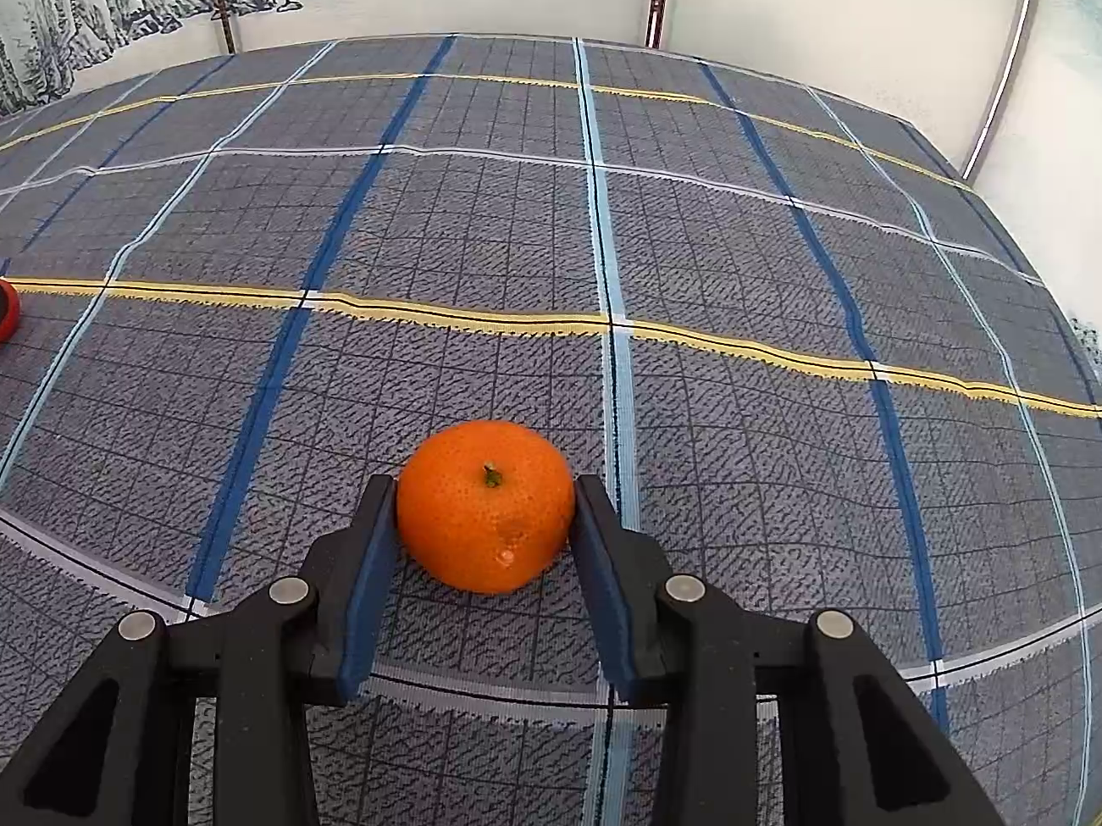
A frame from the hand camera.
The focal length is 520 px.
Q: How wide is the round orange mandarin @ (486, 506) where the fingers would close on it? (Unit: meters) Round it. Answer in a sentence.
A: The physical width of the round orange mandarin @ (486, 506) comes out to 0.04 m.
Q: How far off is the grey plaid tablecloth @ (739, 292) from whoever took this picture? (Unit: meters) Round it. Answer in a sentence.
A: Looking through the camera, the grey plaid tablecloth @ (739, 292) is about 0.18 m away.
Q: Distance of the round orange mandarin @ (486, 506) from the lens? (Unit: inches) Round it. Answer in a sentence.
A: Relative to the camera, the round orange mandarin @ (486, 506) sits at a depth of 4 in.
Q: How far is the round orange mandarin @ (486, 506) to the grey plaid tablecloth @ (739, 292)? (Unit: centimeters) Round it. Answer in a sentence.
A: The vector from the round orange mandarin @ (486, 506) to the grey plaid tablecloth @ (739, 292) has a length of 13 cm.
